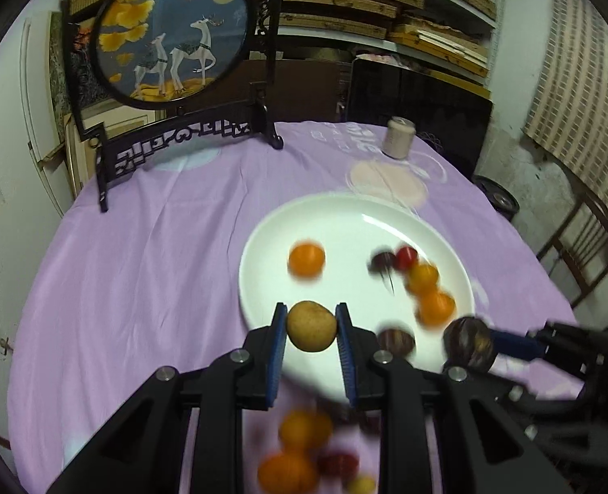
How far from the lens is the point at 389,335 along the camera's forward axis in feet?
0.662

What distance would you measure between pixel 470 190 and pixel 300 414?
0.533 metres

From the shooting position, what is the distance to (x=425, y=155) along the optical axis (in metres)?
0.546

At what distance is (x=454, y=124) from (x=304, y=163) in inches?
48.04

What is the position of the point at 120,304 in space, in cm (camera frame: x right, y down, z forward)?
(-20.6, 6.4, 21.7)

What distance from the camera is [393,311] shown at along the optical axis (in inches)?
9.58

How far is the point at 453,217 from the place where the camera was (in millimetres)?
372

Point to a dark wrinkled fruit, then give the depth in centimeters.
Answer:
(467,344), 11.1 centimeters

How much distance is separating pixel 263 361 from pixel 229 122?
1.681 ft

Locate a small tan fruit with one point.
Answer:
[311, 326]

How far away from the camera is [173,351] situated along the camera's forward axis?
0.194 metres

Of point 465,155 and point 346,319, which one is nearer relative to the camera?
point 346,319

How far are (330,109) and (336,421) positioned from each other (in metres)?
1.231

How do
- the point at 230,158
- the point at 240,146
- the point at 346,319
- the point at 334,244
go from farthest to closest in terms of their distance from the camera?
the point at 240,146 > the point at 230,158 > the point at 334,244 > the point at 346,319

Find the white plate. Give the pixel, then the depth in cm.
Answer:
[342, 220], 32.0 cm

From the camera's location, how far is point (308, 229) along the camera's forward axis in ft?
0.998

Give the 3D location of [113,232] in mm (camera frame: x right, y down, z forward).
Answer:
(-289, -22, 293)

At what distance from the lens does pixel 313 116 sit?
1.088m

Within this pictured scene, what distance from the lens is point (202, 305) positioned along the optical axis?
0.229m

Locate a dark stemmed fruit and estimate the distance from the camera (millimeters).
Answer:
(382, 263), 263 millimeters

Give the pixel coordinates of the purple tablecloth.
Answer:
(149,273)

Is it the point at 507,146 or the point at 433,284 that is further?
the point at 507,146
